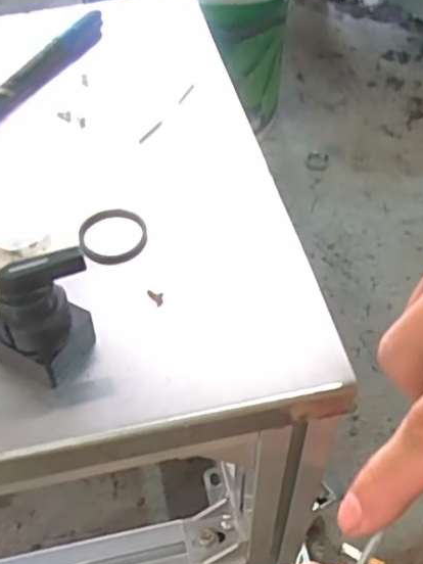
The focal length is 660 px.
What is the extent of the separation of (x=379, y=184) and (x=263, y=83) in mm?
203

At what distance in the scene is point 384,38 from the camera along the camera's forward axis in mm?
1147

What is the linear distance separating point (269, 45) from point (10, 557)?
2.129 ft

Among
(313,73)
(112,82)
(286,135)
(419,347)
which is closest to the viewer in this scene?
(419,347)

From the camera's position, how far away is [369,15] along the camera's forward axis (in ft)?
3.906

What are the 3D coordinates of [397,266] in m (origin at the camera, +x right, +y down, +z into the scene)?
(0.226, -0.018, 0.804)

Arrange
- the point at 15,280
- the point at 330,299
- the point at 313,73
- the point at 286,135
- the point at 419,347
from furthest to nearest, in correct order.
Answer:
the point at 313,73
the point at 286,135
the point at 330,299
the point at 15,280
the point at 419,347

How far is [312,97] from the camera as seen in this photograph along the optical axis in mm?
1036

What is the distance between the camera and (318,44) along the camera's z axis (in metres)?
1.140

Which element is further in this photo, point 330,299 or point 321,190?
point 321,190

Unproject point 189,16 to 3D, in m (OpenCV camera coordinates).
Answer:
(-0.014, -0.170, 0.444)

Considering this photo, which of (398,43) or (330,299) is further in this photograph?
(398,43)

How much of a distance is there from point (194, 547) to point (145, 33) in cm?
34.1

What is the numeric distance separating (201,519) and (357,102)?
2.511ft

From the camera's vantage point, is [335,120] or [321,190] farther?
[335,120]

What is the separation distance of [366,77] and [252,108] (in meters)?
0.270

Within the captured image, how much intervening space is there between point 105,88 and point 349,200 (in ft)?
1.741

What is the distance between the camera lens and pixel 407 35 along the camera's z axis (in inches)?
44.71

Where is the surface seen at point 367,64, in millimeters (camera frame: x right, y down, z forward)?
(249, -344, 1094)

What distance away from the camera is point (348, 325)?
748 mm

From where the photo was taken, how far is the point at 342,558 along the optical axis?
563 millimetres

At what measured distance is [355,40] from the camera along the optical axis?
3.777 ft

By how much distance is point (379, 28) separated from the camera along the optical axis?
1.171m
